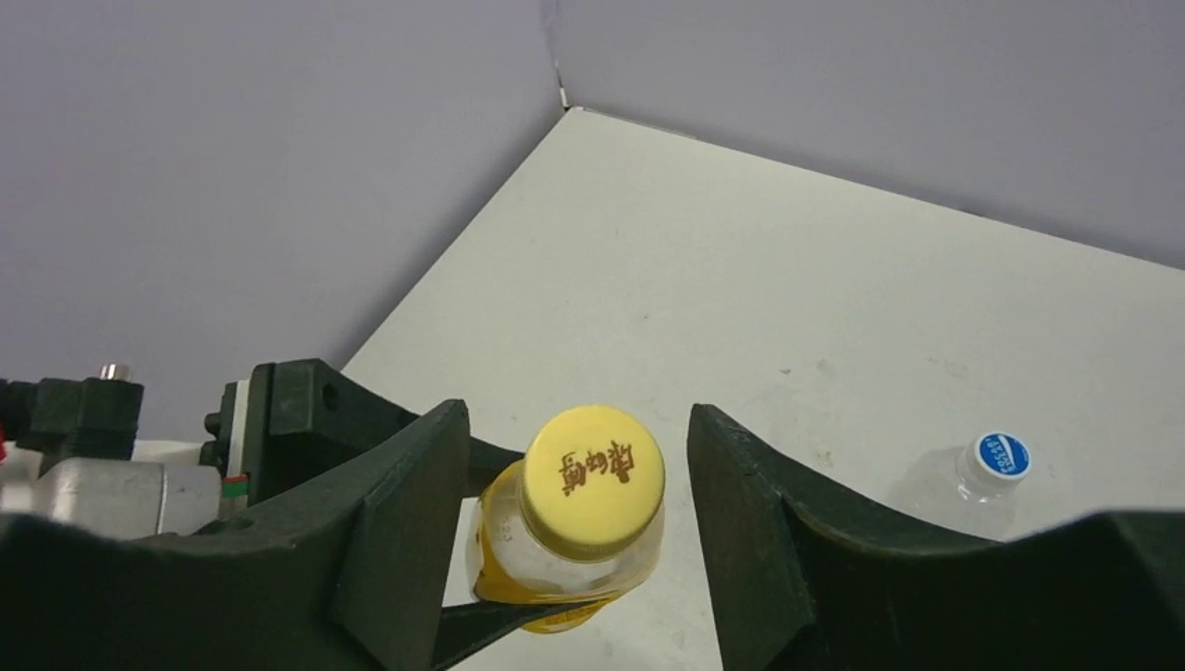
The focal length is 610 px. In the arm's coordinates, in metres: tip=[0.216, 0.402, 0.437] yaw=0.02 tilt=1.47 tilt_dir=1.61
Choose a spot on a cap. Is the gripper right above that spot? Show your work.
Cap: pixel (594, 475)
Going straight down, the gripper lands at: (678, 643)
Offset right in the image ≈ 0.007 m, after correcting for the viewing angle (in raw pixels, the point is left of the landing spot)
Offset up in the image ≈ -0.022 m, after correcting for the viewing angle (in raw pixels, the point is above the landing spot)
Image right, in the arm's axes = (cos(yaw), sin(yaw)) = (cos(0.02), sin(0.02)) = (1.000, 0.020)
Image up, in the arm's axes = (-sin(yaw), cos(yaw)) = (-0.020, 1.000)
Move = offset right · image right + offset up · image up = 0.007 · (1.000, 0.020) + (-0.022) · (-0.020, 1.000) = (0.007, -0.022) m
Target = tip + move = (0.216, 0.402) + (0.007, -0.022) = (0.223, 0.380) m
Distance to move = √(0.007² + (-0.022)²) = 0.023 m
Lined up (within 0.02 m)? 0.023 ≥ 0.02, so no
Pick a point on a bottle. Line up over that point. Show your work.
Bottle: pixel (956, 485)
Going straight down, the gripper lands at: (678, 643)
Offset right in the image ≈ 0.180 m
Offset up in the image ≈ 0.057 m
Image right, in the arm's axes = (cos(yaw), sin(yaw)) = (cos(0.02), sin(0.02)) = (1.000, 0.020)
Image up, in the arm's axes = (-sin(yaw), cos(yaw)) = (-0.020, 1.000)
Move = offset right · image right + offset up · image up = 0.180 · (1.000, 0.020) + 0.057 · (-0.020, 1.000) = (0.179, 0.061) m
Target = tip + move = (0.216, 0.402) + (0.179, 0.061) = (0.395, 0.463) m
Distance to move = √(0.179² + 0.061²) = 0.189 m
Lined up to begin with (within 0.02 m)? 0.189 ≥ 0.02, so no
